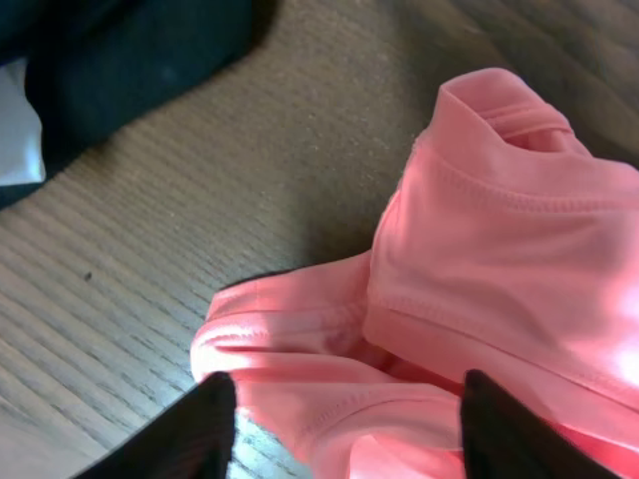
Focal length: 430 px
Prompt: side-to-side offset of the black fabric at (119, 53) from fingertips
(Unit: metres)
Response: 0.062 metres to the left or so.

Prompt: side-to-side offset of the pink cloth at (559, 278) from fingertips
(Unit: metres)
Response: 0.069 metres to the right or so.

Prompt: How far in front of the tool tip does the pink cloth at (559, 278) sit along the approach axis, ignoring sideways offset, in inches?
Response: Around 1.7 inches to go.

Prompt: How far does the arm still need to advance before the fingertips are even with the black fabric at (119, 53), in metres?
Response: 0.061 metres more.

